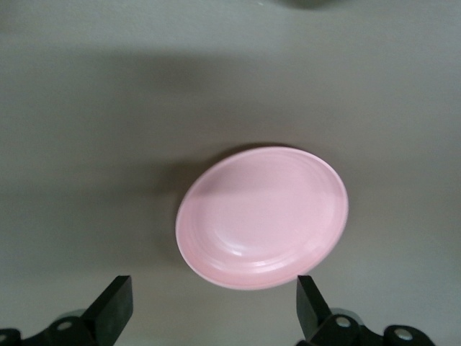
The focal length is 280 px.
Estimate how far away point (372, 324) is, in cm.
49.8
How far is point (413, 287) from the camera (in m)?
0.466
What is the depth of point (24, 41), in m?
0.224
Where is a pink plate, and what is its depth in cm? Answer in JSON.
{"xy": [262, 218], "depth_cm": 34.1}
